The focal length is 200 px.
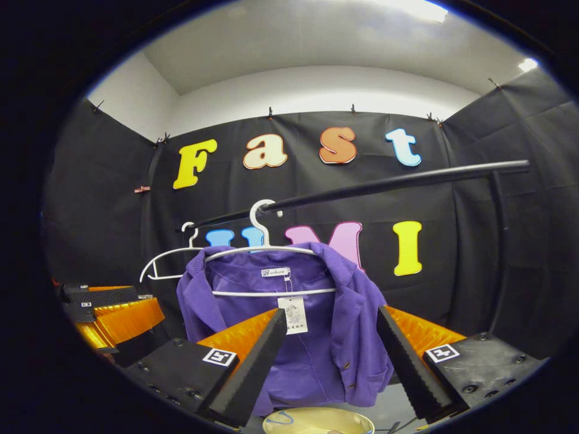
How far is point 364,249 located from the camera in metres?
0.762

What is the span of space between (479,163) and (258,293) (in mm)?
1171

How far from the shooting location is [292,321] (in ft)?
1.031

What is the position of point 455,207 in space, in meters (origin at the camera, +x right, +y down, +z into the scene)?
(0.860, -0.065, 0.731)

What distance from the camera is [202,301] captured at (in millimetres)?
252

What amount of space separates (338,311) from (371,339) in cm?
11.4

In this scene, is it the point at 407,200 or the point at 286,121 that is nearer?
the point at 407,200

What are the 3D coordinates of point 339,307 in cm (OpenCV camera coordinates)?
(7.9, 17.5, 28.7)

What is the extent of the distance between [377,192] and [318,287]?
226 millimetres

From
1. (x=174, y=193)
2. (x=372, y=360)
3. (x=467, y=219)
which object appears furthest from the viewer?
(x=174, y=193)

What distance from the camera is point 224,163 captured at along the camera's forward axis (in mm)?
949

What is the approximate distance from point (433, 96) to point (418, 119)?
1.217 metres

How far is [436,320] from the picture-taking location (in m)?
0.613

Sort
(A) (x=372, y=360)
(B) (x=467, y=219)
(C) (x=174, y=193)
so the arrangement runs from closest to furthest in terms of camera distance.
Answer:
(A) (x=372, y=360), (B) (x=467, y=219), (C) (x=174, y=193)

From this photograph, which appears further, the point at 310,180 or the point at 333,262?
the point at 310,180

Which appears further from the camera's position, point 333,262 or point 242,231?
point 242,231

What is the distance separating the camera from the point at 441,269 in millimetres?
667

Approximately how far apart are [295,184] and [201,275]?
68.9cm

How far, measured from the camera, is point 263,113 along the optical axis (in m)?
1.138

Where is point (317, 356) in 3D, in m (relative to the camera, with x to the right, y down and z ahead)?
(0.041, 0.346, 0.314)

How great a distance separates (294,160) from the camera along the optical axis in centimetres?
91.6

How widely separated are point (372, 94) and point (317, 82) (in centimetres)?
55.9

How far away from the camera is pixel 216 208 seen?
0.903m
